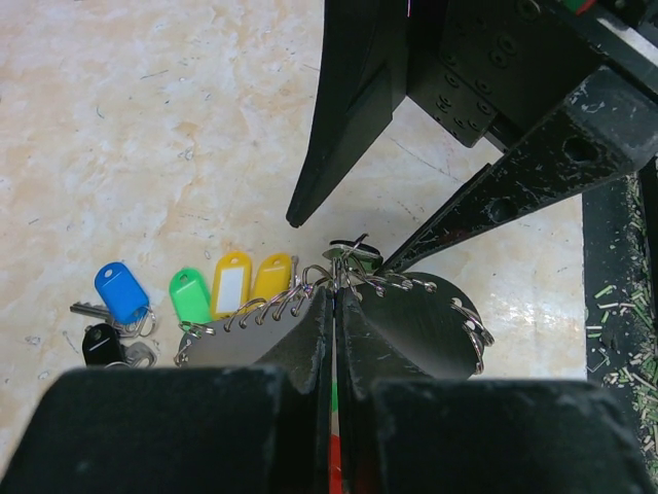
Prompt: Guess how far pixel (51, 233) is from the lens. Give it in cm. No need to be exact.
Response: Approximately 28 cm

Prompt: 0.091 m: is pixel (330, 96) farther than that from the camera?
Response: Yes

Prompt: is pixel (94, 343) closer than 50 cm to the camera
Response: Yes

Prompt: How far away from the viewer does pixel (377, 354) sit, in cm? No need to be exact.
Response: Approximately 9 cm

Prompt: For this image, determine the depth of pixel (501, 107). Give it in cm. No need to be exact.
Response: Approximately 12 cm

